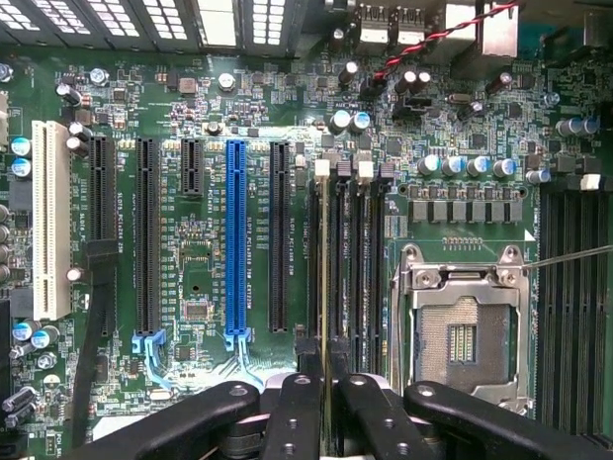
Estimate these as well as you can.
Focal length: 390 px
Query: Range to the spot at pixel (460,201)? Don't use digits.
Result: Twenty centimetres
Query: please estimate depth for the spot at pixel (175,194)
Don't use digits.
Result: Nineteen centimetres
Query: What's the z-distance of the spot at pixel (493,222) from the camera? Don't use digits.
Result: Twenty-one centimetres
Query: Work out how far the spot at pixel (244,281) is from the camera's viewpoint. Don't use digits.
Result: Nineteen centimetres
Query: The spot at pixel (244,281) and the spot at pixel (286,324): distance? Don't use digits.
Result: Three centimetres
